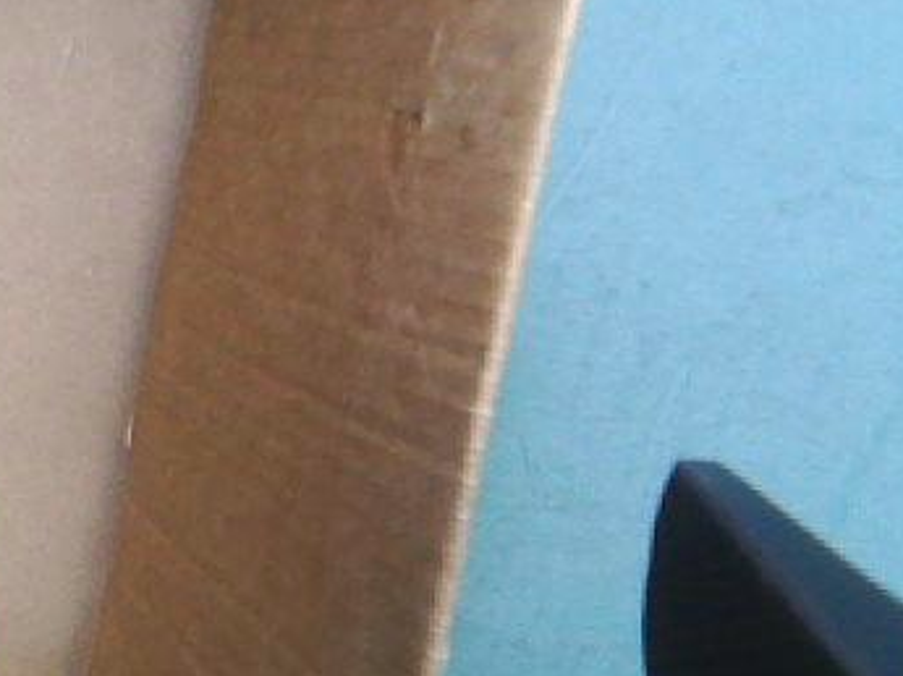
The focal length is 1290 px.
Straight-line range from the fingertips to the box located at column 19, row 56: 15.3 cm.
